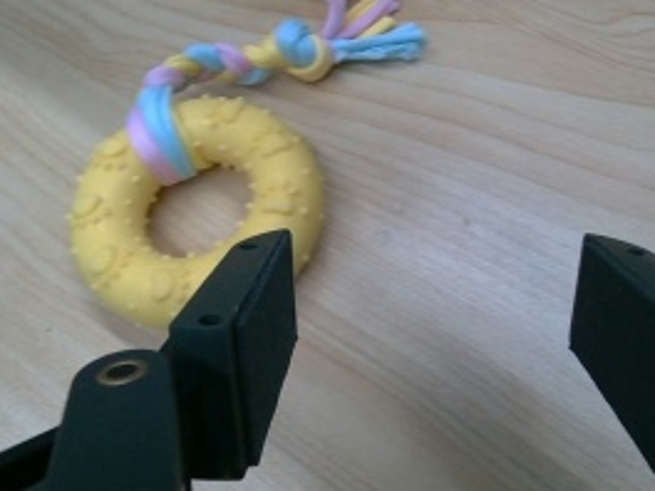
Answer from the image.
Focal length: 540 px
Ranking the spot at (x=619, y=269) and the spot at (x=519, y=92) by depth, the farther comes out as the spot at (x=519, y=92).
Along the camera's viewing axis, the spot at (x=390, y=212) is 15.5 centimeters out.
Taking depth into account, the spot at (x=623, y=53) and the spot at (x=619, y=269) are 11.6 centimeters apart.
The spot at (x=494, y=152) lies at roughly 15.7 centimeters from the camera.
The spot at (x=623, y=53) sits 16.4 centimeters from the camera.
